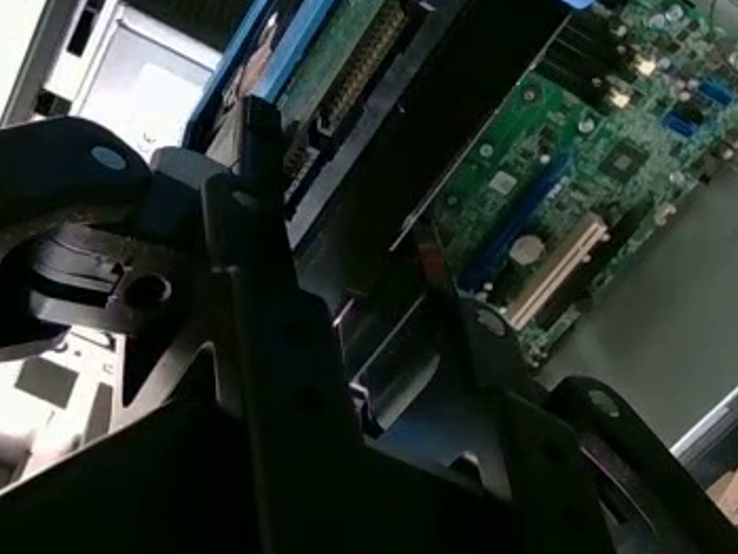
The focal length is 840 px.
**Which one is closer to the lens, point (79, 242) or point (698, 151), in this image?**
Point (79, 242).

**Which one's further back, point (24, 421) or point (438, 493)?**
Point (24, 421).

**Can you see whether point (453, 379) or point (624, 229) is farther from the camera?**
Point (624, 229).

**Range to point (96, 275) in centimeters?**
10.6 centimeters.

